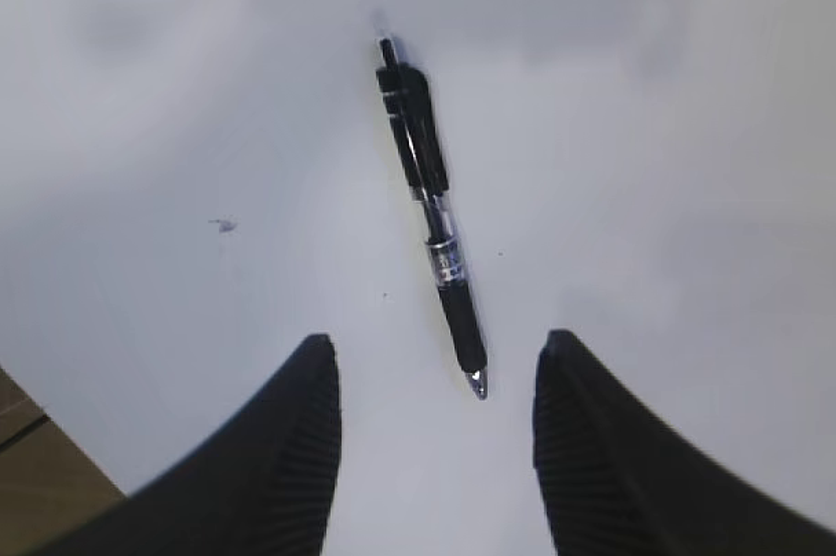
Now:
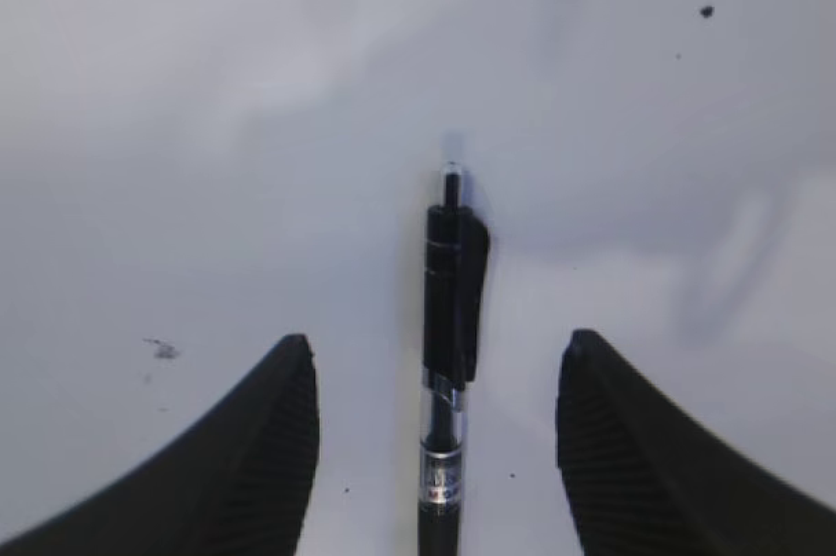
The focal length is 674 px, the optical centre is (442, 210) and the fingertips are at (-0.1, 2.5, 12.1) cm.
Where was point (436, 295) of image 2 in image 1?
[401, 132]
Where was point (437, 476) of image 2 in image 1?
[442, 261]
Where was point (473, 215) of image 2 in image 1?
[408, 66]
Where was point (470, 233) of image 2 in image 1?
[410, 79]
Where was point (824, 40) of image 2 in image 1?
out of view
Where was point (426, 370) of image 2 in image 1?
[412, 189]
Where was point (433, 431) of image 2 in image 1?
[430, 230]
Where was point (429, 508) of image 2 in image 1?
[444, 287]
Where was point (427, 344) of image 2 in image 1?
[407, 170]
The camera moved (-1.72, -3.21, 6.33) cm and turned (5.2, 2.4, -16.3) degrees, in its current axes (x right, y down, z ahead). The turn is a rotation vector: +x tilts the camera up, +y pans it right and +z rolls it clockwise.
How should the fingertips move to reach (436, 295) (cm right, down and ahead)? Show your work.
Match in image 1: (401, 132)
Lens distortion: small
With the camera's turn undone = (401, 132) rotated by (-5.2, -2.4, 16.3) degrees = (388, 180)
Shift in y = 180 - 295 = -115 px
Pixels from centre = 180 - 210 = -30 px
Depth = (focal length * move down - pixels from centre * move ahead) / shift = (674 * (-3.21) - (-30) * 6.33) / (-115) = (-2163.54 - (-189.9)) / (-115) = -1973.64 / (-115) = 17.2 cm
Right of the camera = (x - centre x) * depth / focal length = (436 - 442) * 17.2 / 674 = -0.2 cm
Down from the camera = (y - centre y) * depth / focal length = (295 - 210) * 17.2 / 674 = 2.2 cm
From the fingertips = (right, down, depth) - fingertips = (-0.2, 2.2, 17.2) - (-0.1, 2.5, 12.1) = (-0.1, -0.3, 5.1) cm
Between the fingers? no
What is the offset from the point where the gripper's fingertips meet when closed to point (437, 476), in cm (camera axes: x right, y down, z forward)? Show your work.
Match in image 1: (442, 261)
Lens distortion: small
With the camera's turn undone = (442, 261) rotated by (-5.2, -2.4, 16.3) degrees = (391, 316)
Shift in y = 316 - 476 = -160 px
Pixels from centre = 316 - 210 = 106 px
Depth = (focal length * move down - pixels from centre * move ahead) / shift = (674 * (-3.21) - 106 * 6.33) / (-160) = (-2163.54 - 670.98) / (-160) = -2834.52 / (-160) = 17.7 cm
Right of the camera = (x - centre x) * depth / focal length = (437 - 442) * 17.7 / 674 = -0.1 cm
Down from the camera = (y - centre y) * depth / focal length = (476 - 210) * 17.7 / 674 = 7.0 cm
From the fingertips = (right, down, depth) - fingertips = (-0.1, 7.0, 17.7) - (-0.1, 2.5, 12.1) = (0.0, 4.5, 5.6) cm
Between the fingers? no
